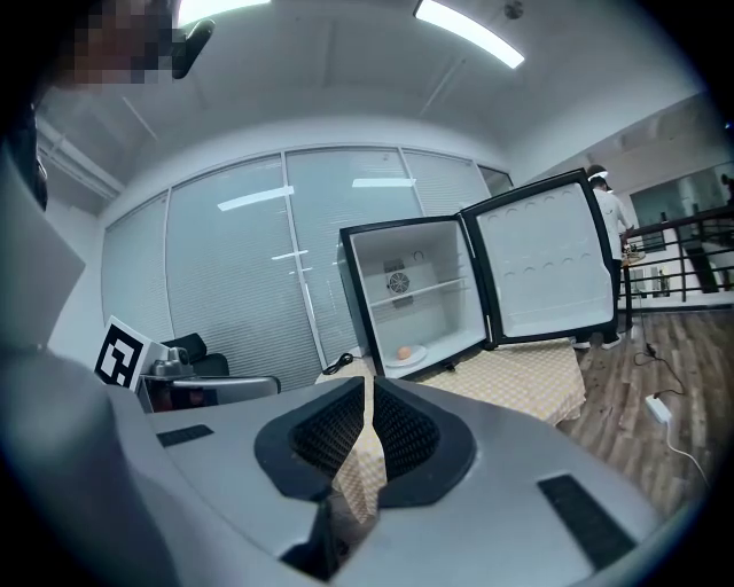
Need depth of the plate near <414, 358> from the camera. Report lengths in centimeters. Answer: About 52.6 cm from the camera.
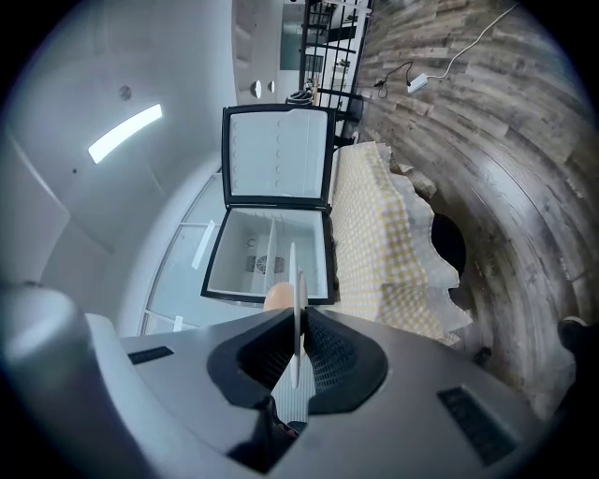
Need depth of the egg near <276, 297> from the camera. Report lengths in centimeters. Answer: About 14.3 cm from the camera.
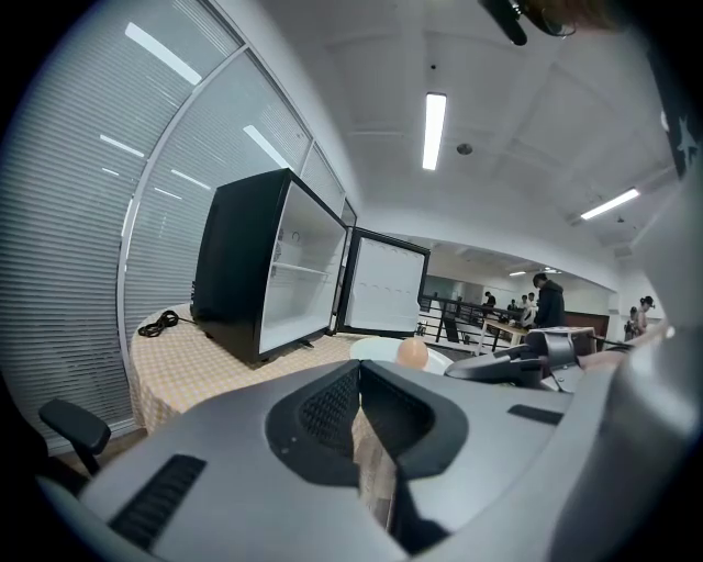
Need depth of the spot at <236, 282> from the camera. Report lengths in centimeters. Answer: About 35.7 cm from the camera.
